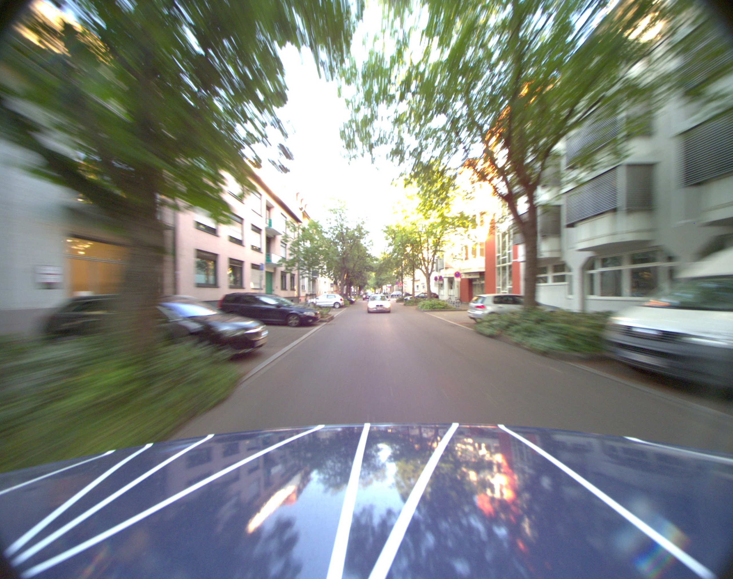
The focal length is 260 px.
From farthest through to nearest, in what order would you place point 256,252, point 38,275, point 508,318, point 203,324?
1. point 256,252
2. point 508,318
3. point 38,275
4. point 203,324

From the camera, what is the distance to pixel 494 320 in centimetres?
1006

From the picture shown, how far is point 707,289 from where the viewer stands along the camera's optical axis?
4.66m

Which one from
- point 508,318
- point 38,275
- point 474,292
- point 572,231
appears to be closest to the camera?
point 38,275

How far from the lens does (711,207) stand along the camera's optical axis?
738 cm

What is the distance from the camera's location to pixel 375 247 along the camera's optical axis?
36.9 meters

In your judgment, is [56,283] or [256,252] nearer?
[56,283]

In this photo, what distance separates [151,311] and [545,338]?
833 centimetres

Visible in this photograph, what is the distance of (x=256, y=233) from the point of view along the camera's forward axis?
68.8ft

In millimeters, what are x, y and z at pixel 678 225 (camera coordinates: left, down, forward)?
(-9672, -1972, 8056)

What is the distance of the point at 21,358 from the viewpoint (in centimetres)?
425

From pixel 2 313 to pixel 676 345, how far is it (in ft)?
44.9

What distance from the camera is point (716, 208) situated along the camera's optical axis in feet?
23.9

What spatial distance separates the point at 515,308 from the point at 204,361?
11.8 m

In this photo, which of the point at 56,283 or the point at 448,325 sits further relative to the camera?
the point at 448,325

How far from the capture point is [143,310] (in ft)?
10.2

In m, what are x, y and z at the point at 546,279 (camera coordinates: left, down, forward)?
(-12.44, -0.70, 17.92)

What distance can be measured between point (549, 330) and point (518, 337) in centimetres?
121

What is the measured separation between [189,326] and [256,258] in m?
16.0

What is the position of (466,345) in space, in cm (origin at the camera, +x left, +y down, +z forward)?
(-324, 180, 839)

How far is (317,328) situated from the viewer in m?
12.5

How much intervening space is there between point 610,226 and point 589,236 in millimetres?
1024

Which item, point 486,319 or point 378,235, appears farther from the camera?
point 378,235
